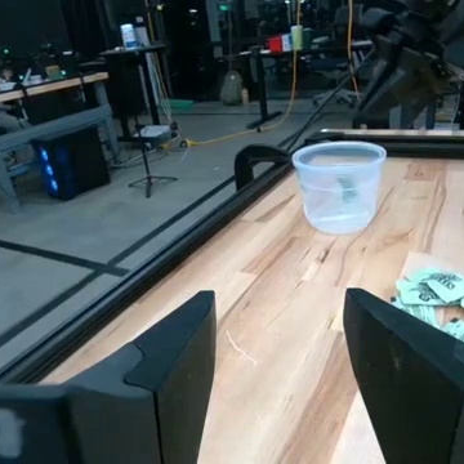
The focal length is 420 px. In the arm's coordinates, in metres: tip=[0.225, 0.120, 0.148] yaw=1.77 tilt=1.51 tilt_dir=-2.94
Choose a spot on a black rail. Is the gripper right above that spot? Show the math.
Black rail: pixel (205, 222)
Where the gripper would land: below the picture
Error right in the picture ≈ -0.077 m
Error up in the picture ≈ 0.395 m
Picture right, in the arm's axes = (cos(yaw), sin(yaw)) = (cos(1.77), sin(1.77)) = (-0.198, 0.980)
Picture up, in the arm's axes = (-sin(yaw), cos(yaw)) = (-0.980, -0.198)
Move = error right × picture right + error up × picture up = -0.077 × (-0.198, 0.980) + 0.395 × (-0.980, -0.198) = (-0.372, -0.154) m
Target = tip + move = (0.225, 0.120) + (-0.372, -0.154) = (-0.147, -0.034) m
Length of the move = √((-0.372)² + (-0.154)²) = 0.403 m
Lined up (within 0.02 m)? 0.403 ≥ 0.02, so no
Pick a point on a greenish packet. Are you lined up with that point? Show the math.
Greenish packet: pixel (347, 193)
Where the gripper would land: below the picture
Error right in the picture ≈ 0.089 m
Error up in the picture ≈ 0.343 m
Picture right, in the arm's axes = (cos(yaw), sin(yaw)) = (cos(1.77), sin(1.77)) = (-0.198, 0.980)
Picture up, in the arm's axes = (-sin(yaw), cos(yaw)) = (-0.980, -0.198)
Move = error right × picture right + error up × picture up = 0.089 × (-0.198, 0.980) + 0.343 × (-0.980, -0.198) = (-0.354, 0.019) m
Target = tip + move = (0.225, 0.120) + (-0.354, 0.019) = (-0.129, 0.139) m
Length of the move = √((-0.354)² + 0.019²) = 0.355 m
Lined up (within 0.02 m)? 0.355 ≥ 0.02, so no
